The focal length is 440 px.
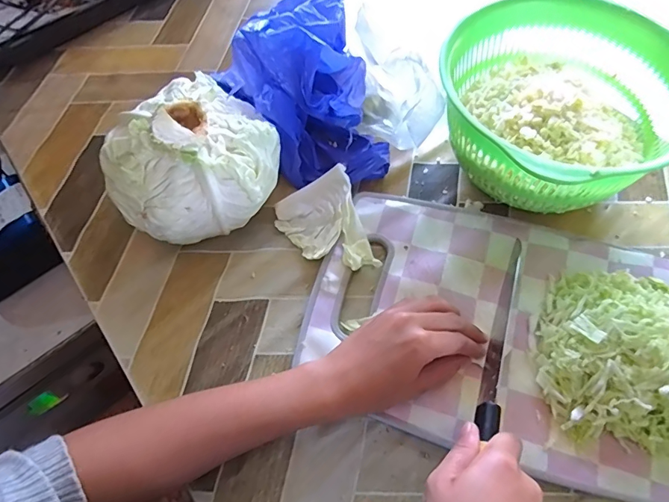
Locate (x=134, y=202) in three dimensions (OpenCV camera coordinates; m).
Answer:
(-0.176, -0.042, 0.385)

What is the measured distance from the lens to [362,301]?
1.354 feet

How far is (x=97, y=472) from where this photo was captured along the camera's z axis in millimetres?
288

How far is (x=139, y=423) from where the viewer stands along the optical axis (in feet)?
1.028

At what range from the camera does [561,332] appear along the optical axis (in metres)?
0.362

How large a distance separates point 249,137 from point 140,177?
0.100 m

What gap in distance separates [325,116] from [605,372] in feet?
1.060

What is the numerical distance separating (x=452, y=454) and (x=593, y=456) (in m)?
0.132

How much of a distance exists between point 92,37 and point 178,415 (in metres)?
0.549

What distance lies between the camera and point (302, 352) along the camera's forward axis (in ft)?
1.242

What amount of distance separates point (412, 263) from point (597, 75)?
0.921 ft

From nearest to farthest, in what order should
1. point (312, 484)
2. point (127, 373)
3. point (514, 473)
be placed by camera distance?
point (514, 473) < point (312, 484) < point (127, 373)

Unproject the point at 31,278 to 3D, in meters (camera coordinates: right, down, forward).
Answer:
(-0.432, 0.039, 0.627)

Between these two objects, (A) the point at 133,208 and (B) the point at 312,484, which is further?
(A) the point at 133,208

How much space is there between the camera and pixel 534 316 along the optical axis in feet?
1.279

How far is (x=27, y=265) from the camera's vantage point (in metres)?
0.609

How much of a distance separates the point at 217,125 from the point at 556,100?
11.87 inches

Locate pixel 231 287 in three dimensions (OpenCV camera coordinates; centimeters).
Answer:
(-9.9, 3.5, 42.2)

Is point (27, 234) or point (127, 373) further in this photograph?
point (27, 234)

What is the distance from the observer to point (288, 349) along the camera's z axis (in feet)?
1.290

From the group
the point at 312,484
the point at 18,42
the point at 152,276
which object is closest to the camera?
the point at 312,484

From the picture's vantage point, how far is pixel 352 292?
41.7 centimetres

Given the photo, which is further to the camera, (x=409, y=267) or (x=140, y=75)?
(x=140, y=75)
